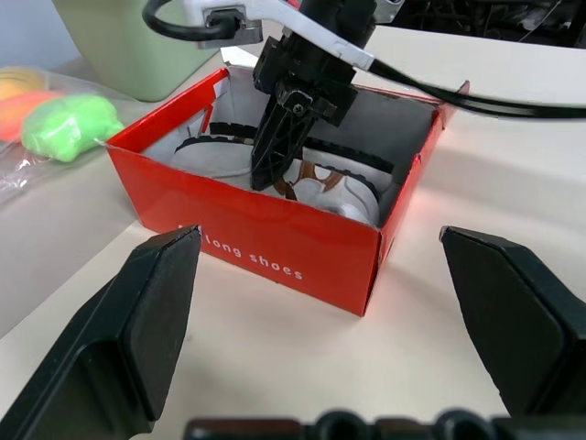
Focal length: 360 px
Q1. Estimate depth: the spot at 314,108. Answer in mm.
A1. 219 millimetres.

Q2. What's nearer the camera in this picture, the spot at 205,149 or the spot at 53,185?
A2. The spot at 205,149.

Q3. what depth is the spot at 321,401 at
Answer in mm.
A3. 192 millimetres.

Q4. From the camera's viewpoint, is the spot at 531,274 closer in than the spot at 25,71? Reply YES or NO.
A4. YES.

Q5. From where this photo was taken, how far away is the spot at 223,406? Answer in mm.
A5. 190 millimetres.

